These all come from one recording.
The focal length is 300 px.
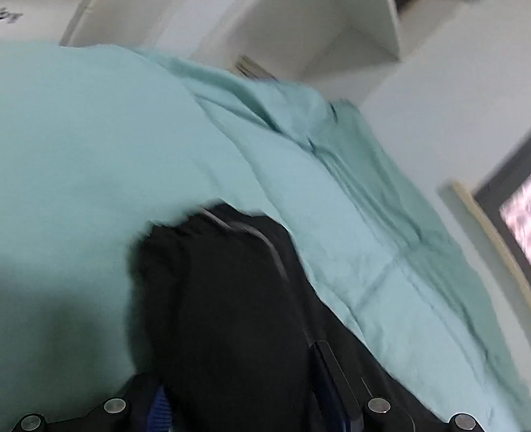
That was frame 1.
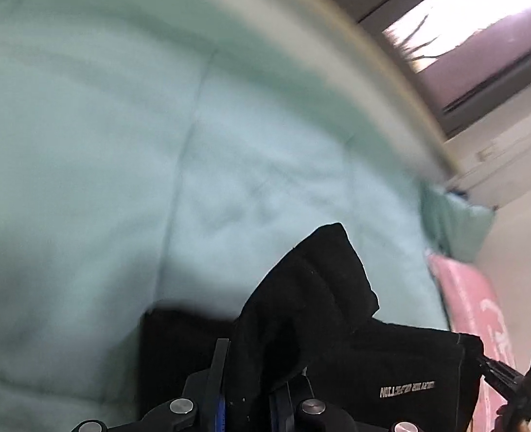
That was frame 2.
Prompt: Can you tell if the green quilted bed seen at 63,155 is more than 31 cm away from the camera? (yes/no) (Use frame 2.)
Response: No.

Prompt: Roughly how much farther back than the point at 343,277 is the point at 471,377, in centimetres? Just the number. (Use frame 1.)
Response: 11.8

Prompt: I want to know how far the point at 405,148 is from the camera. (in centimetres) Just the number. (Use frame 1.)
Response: 75.7

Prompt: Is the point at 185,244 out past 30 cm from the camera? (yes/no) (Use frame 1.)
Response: No.

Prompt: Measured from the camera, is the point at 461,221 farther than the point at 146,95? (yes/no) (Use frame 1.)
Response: Yes.

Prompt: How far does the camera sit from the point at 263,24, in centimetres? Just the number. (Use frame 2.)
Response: 56.9

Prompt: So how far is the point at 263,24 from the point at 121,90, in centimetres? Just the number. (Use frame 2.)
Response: 41.5

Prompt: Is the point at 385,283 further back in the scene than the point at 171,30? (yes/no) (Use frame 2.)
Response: Yes.

